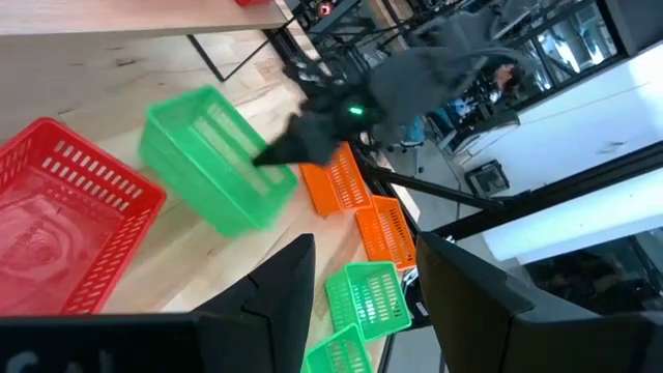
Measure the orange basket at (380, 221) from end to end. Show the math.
True size ≈ 15.2 cm
Edges: (372, 196), (397, 269)
Size in the image = √((397 − 372)² + (269 − 196)²) = 77 px
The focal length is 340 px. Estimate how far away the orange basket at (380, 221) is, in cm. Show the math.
Distance = focal length × true size / size in the image = 340 × 15.2 / 77 = 67.1 cm
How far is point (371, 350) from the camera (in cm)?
55.0
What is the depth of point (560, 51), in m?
3.77
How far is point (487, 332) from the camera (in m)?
0.07
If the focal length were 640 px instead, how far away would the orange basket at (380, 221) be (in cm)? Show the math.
Distance = focal length × true size / size in the image = 640 × 15.2 / 77 = 126.3 cm
